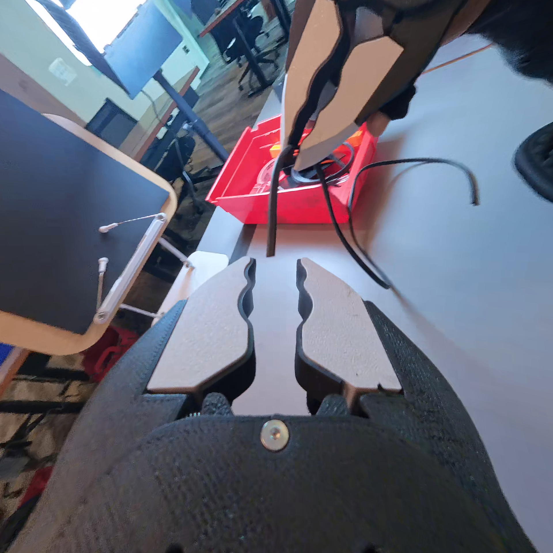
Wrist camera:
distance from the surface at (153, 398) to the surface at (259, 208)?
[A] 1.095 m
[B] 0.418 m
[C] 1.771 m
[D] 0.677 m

B

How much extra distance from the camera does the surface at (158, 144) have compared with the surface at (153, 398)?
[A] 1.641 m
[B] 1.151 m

A

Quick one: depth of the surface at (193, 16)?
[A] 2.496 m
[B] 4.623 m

B

